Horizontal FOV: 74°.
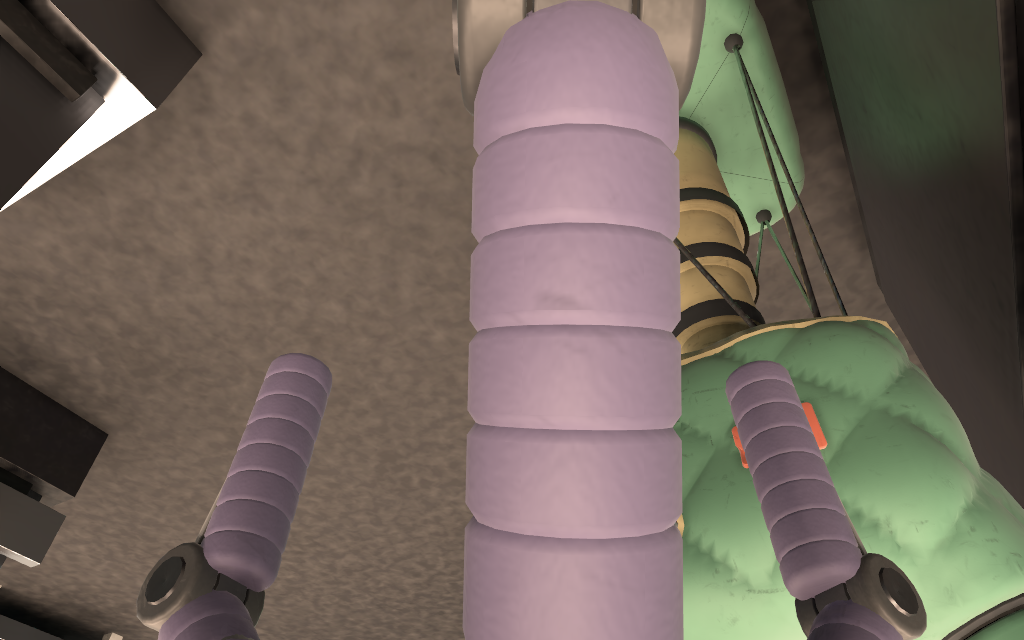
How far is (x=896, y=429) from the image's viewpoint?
1.648 feet

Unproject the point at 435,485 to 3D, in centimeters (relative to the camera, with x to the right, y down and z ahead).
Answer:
(-25.4, 55.0, 224.7)

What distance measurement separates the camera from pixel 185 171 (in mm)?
1429

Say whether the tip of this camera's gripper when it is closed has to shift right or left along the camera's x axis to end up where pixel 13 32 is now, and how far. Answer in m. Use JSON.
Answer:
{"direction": "left", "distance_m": 0.708}

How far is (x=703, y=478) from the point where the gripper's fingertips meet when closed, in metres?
0.464

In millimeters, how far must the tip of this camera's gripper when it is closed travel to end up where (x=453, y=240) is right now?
1434

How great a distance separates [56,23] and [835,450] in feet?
3.854

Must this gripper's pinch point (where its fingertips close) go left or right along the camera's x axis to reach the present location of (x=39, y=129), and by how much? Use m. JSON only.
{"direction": "left", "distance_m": 0.674}

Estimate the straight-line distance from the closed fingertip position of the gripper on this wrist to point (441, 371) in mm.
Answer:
1744

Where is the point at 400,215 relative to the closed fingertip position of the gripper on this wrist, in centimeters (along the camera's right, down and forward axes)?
(-25.1, -22.2, 137.0)

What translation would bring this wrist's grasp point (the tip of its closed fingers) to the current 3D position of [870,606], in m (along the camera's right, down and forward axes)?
(0.053, 0.055, -0.022)

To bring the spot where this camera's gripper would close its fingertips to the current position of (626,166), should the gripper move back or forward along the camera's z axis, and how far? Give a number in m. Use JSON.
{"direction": "back", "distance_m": 0.091}

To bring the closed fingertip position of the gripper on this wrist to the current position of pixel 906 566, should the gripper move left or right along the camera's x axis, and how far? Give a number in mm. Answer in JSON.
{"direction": "right", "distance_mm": 263}

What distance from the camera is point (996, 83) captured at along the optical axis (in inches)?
20.31

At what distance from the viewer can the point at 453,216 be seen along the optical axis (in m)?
1.501

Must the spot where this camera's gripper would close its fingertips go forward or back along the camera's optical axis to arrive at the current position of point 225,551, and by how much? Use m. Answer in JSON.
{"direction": "back", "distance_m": 0.018}

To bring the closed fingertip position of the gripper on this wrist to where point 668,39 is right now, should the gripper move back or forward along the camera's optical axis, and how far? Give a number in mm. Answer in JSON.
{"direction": "back", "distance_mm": 87}

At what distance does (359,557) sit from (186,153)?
5.704 feet

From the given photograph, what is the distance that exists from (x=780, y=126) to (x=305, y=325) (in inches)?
47.30

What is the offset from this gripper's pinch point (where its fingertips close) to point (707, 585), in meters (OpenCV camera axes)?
(0.140, 0.206, 0.370)
